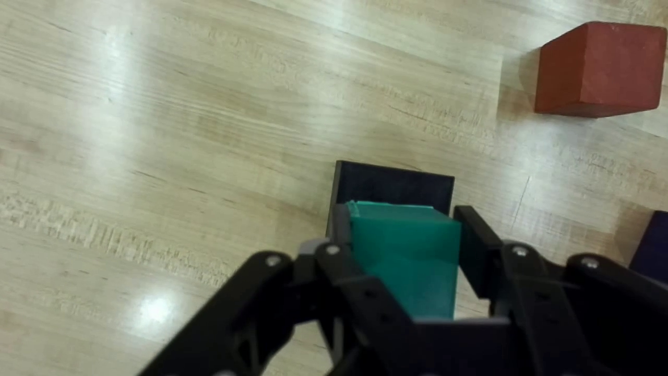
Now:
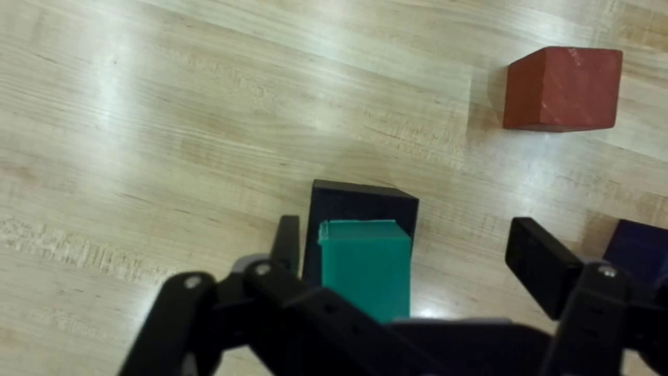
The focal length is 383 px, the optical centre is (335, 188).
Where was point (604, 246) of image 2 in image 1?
[638, 239]
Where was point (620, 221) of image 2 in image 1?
[655, 212]
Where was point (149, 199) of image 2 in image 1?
[162, 177]
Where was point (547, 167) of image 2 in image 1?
[579, 154]
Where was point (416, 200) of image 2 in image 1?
[452, 182]
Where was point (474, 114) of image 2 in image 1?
[505, 97]
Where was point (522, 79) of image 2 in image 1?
[558, 58]
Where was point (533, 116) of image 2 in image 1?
[571, 96]
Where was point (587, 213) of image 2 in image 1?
[621, 204]
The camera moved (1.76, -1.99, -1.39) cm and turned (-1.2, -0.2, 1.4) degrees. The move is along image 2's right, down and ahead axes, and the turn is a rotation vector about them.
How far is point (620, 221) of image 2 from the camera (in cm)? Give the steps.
Same point in image 1: (655, 212)
Lens distortion: small
With the camera's turn undone = (655, 212) rotated by (1.2, 0.2, -1.4) degrees = (657, 196)
Shift in x = 657 - 620 = 37 px
Pixels from centre = 657 - 335 = 322 px
Depth = (focal length * move right - pixels from centre * move ahead) / shift = (383 * 1.76 - 322 * (-1.39)) / 37 = (674.08 - (-447.58)) / 37 = 1121.66 / 37 = 30.3 cm
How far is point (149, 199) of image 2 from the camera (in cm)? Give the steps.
Same point in image 1: (162, 177)
Lens distortion: small
With the camera's turn undone = (162, 177) rotated by (1.2, 0.2, -1.4) degrees = (163, 173)
Shift in y = 173 - 199 = -26 px
Pixels from centre = 173 - 188 = -15 px
Depth = (focal length * move down - pixels from centre * move ahead) / shift = (383 * (-1.99) - (-15) * (-1.39)) / (-26) = (-762.17 - 20.85) / (-26) = -783.02 / (-26) = 30.1 cm
